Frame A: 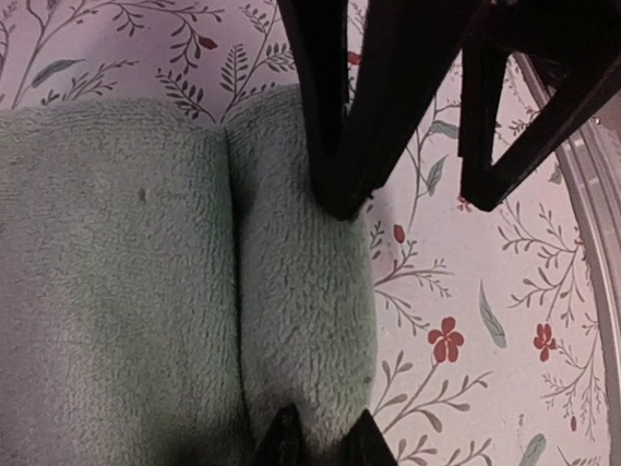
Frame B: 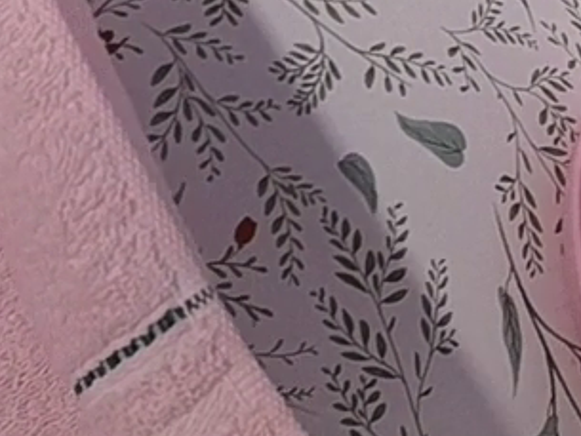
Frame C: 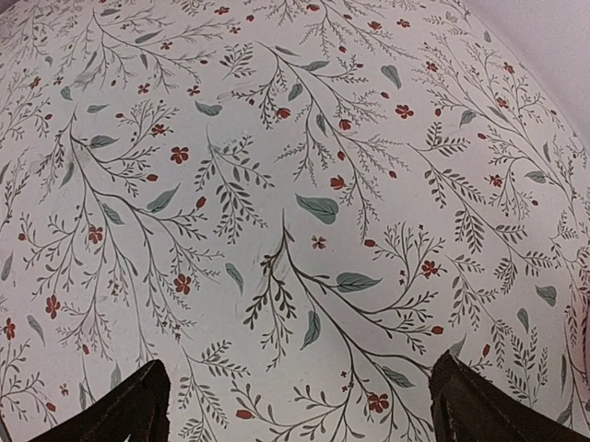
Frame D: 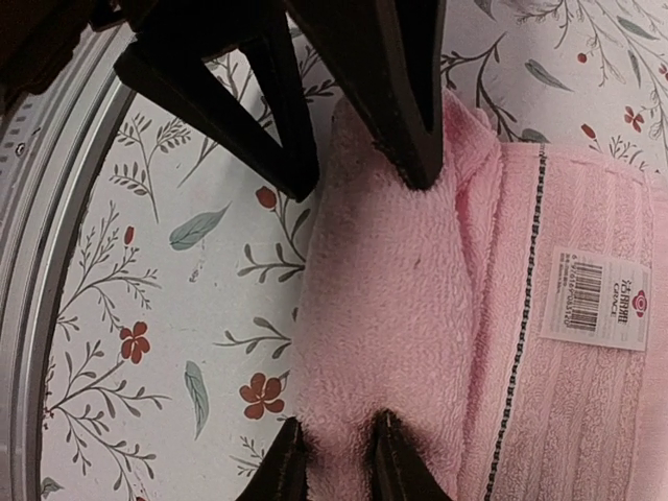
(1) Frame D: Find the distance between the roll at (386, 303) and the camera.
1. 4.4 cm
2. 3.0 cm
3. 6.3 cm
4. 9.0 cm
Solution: 4. 9.0 cm
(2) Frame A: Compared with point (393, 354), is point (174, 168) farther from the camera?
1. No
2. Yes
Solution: 1. No
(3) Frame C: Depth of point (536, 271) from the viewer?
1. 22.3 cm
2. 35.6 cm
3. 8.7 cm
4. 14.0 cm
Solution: 1. 22.3 cm
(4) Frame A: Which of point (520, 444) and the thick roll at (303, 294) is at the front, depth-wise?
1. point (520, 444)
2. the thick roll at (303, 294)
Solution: 2. the thick roll at (303, 294)
